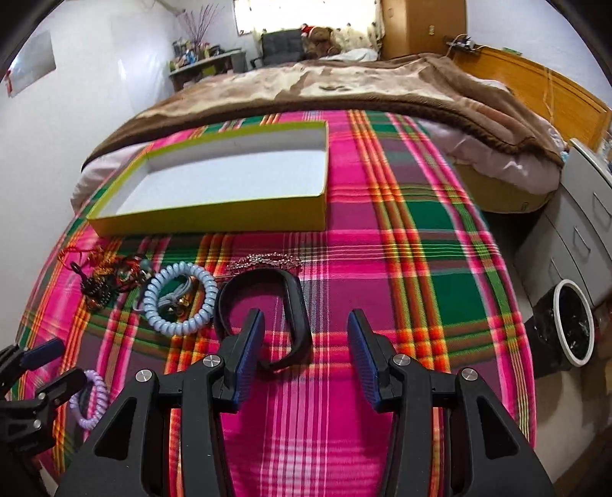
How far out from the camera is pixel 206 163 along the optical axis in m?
0.27

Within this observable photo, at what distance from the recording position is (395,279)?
145mm

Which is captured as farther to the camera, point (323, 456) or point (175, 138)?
point (175, 138)

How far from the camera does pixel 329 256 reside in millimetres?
161

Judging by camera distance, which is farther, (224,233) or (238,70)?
(238,70)

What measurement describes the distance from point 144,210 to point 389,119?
0.35 meters

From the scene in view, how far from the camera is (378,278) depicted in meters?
0.15

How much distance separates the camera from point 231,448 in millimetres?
89

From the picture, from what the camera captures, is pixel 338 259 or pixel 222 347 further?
pixel 338 259

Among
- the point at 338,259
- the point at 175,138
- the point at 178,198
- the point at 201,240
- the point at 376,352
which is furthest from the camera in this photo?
the point at 175,138

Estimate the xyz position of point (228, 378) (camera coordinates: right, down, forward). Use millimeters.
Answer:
(-26, 42, 70)

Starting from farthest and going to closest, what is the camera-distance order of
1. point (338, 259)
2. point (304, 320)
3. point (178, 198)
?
1. point (178, 198)
2. point (338, 259)
3. point (304, 320)

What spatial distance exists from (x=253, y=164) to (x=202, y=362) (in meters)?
0.23

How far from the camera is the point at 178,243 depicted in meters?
0.18

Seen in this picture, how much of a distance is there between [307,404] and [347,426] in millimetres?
24

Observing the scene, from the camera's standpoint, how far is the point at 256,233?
0.591 ft

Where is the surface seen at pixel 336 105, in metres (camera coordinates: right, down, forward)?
(0.071, -0.330, 0.436)

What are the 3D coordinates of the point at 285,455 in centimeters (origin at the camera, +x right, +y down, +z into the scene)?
(-0.9, 9.9, 8.6)

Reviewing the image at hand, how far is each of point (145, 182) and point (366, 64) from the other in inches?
65.80

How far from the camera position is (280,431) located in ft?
0.31

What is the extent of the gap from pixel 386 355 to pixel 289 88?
3.285ft

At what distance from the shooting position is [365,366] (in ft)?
0.27

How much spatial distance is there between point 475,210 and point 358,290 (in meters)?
0.15
